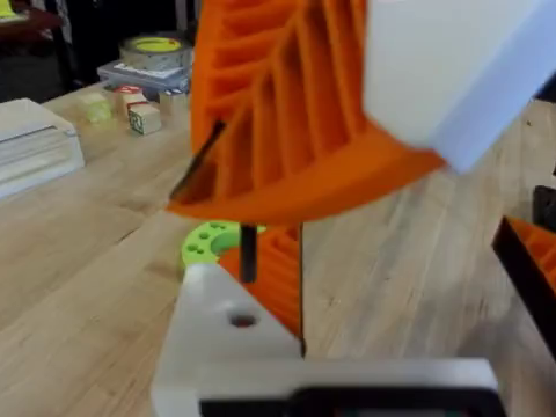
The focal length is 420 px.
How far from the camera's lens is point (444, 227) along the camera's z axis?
0.468 m

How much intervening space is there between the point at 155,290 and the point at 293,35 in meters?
0.312

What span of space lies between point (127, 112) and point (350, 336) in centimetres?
45.8

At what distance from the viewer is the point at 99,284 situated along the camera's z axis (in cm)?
37.3

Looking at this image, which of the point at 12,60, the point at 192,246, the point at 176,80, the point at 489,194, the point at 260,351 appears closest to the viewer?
the point at 260,351

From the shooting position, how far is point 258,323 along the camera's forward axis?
12.2 cm

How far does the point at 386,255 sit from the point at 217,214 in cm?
34.5

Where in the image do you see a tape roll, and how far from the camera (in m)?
(155, 52), 0.693 m

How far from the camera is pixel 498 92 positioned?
7.4 cm

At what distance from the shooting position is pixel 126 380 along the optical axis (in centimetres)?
30.2

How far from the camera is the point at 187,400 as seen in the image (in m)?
0.102

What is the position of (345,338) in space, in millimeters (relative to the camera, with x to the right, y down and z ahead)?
(55, 106, 340)

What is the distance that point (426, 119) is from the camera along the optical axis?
0.074 meters

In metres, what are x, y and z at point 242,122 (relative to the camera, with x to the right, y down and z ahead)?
(-0.009, -0.021, 0.106)

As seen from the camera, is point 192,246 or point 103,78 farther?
point 103,78

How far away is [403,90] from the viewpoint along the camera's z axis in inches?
2.99

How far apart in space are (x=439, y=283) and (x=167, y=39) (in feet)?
2.030

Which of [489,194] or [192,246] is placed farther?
[489,194]
